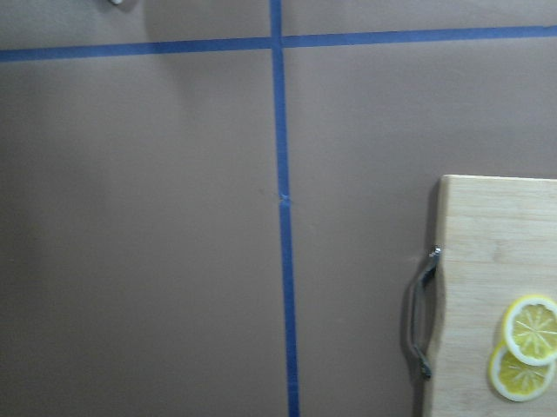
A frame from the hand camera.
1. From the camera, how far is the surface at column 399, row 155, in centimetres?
The camera is 35.7 cm from the surface at column 399, row 155.
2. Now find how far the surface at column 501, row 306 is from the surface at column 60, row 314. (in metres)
I'd say 0.385 m.
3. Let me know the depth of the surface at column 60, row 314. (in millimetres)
About 356 mm from the camera.
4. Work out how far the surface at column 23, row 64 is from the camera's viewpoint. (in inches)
About 13.6 in from the camera.
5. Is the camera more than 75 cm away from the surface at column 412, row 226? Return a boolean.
false
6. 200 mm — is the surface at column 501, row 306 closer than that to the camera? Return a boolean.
false
